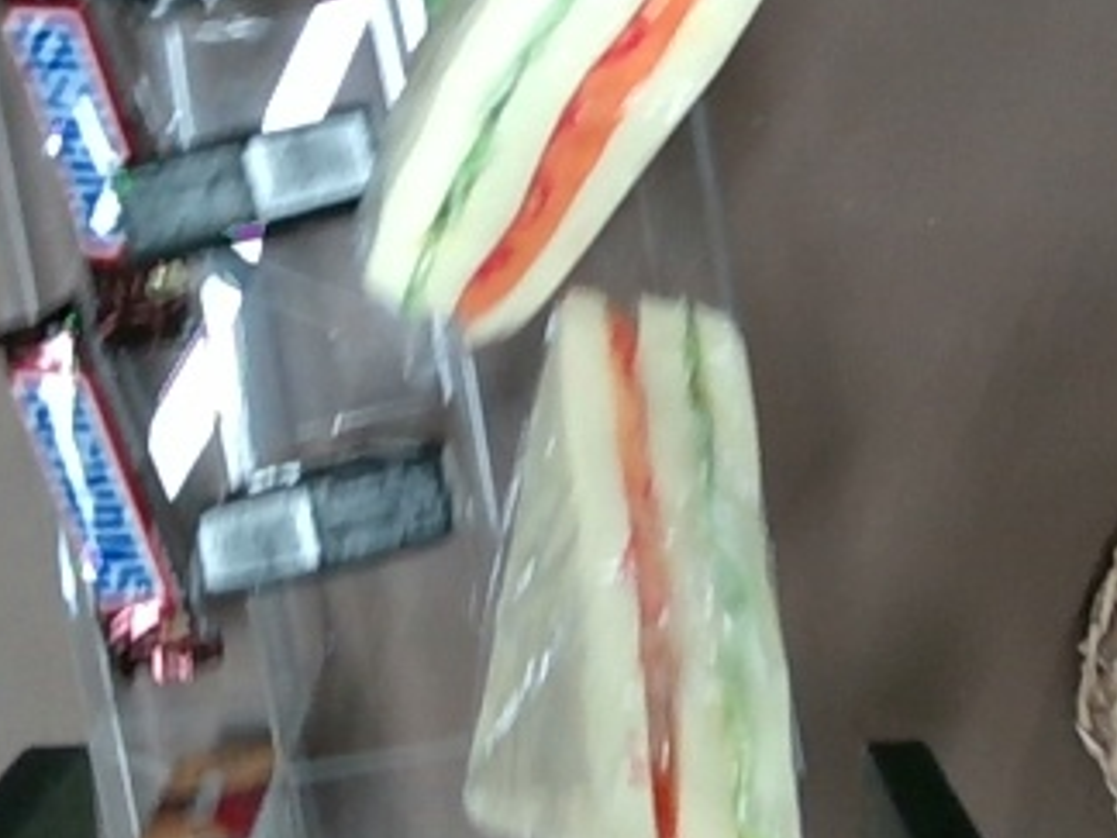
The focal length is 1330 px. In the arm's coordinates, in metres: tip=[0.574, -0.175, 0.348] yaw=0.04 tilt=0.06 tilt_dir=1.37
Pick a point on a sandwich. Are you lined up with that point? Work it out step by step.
Sandwich: at (594, 43)
Where the gripper would land: (530, 459)
Error right in the image ≈ 0.017 m
Error up in the image ≈ 0.097 m
Image right, in the arm's axes = (cos(yaw), sin(yaw)) = (cos(0.04), sin(0.04)) = (0.999, 0.040)
Image up, in the arm's axes = (-sin(yaw), cos(yaw)) = (-0.040, 0.999)
Move = error right × image right + error up × image up = 0.017 × (0.999, 0.040) + 0.097 × (-0.040, 0.999) = (0.013, 0.098) m
Goal = tip + move = (0.574, -0.175) + (0.013, 0.098) = (0.587, -0.077) m
Distance to move = √(0.013² + 0.098²) = 0.099 m
Lined up (within 0.02 m)? 0.099 ≥ 0.02, so no
